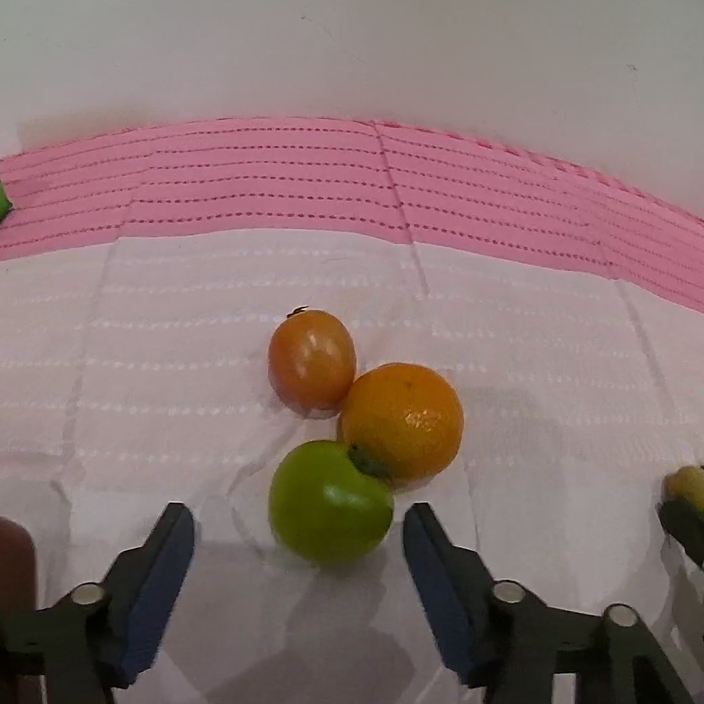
[request] Considering only the image's vertical axis, to reach the green tomato at (331, 512), which way does the reddish-orange tomato at (312, 353) need to move?
[reply] down
[request] What is the camera-frame offset (left/right, up/down, forward/back) of the green tomato at (331, 512) relative to the round orange citrus fruit at (403, 417)?
[reply] left: 0.022 metres; down: 0.025 metres; back: 0.014 metres
[request] The gripper's maximum opening is 0.02 metres. Is the green tomato at (331, 512) narrow enough to go between the fingers? Yes or no?
[reply] no
[request] Based on the photo, is the reddish-orange tomato at (312, 353) too wide to grip with fingers that open to 0.07 metres? Yes or no?
[reply] no
